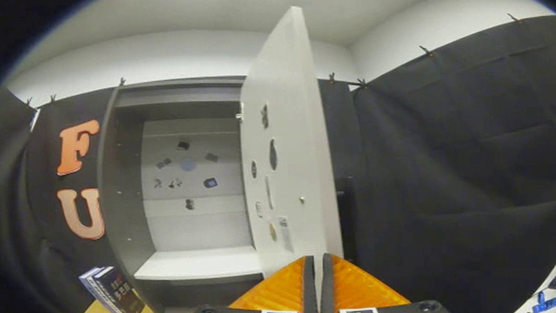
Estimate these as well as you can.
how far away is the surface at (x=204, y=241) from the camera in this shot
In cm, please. 80.0 centimetres
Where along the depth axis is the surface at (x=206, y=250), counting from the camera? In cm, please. 78.8 centimetres
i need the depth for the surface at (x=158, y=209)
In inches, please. 30.3 inches
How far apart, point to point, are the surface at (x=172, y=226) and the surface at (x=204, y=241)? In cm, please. 14.1 centimetres
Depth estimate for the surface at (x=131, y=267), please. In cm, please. 50.9 centimetres
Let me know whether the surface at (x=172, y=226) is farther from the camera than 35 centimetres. Yes
